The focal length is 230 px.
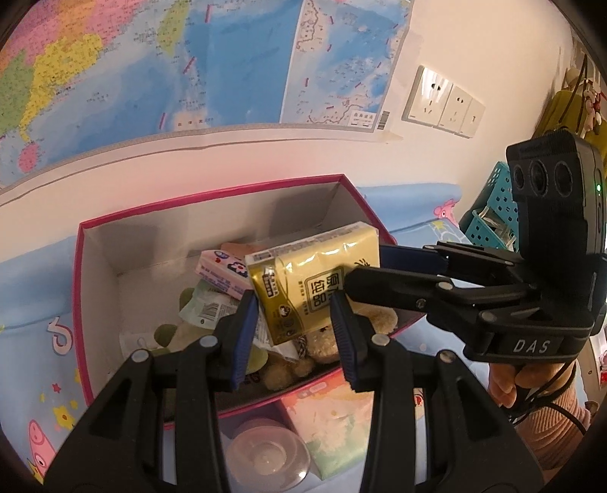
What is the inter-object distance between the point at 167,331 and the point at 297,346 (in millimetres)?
105

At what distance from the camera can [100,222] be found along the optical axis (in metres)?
0.155

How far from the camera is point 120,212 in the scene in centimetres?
16.2

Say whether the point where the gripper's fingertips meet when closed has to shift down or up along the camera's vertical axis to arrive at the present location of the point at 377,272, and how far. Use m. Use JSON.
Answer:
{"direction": "up", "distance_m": 0.019}

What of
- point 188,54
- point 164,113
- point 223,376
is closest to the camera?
point 223,376

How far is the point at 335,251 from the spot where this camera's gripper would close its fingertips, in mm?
38

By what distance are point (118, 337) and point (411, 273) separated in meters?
0.253

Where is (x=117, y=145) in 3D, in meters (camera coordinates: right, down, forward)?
(-0.161, -0.085, 0.155)

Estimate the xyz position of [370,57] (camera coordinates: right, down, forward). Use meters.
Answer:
(0.081, -0.194, 0.185)

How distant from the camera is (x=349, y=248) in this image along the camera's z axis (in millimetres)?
118

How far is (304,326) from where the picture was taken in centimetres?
12.0

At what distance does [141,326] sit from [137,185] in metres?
0.145

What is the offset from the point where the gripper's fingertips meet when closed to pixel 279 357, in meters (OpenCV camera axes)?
(-0.011, 0.053, 0.026)

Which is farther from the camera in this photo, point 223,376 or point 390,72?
point 390,72

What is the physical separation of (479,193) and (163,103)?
888mm

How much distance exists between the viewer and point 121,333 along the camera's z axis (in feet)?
0.572

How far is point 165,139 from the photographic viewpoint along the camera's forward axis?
17.7 cm

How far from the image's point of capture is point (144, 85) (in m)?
0.130

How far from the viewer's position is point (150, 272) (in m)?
0.229

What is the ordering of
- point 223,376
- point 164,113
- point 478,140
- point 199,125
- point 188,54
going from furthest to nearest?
point 478,140, point 199,125, point 164,113, point 188,54, point 223,376

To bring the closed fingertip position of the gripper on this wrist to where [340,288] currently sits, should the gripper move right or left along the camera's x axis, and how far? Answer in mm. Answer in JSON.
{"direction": "right", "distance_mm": 25}

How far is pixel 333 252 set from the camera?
11.5cm

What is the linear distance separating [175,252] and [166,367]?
0.196m

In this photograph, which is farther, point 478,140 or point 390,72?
point 478,140

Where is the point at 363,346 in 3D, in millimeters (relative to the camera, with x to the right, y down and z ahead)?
(25, 38, 75)

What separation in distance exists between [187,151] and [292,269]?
0.550 feet
